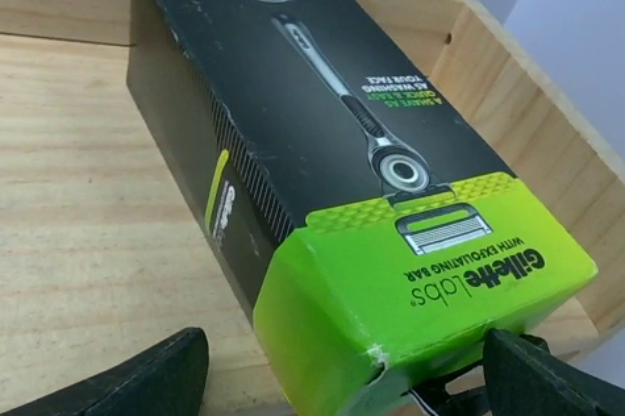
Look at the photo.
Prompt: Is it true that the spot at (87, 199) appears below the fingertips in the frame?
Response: no

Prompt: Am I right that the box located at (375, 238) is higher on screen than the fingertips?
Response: yes

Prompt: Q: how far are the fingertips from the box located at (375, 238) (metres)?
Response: approx. 0.029 metres

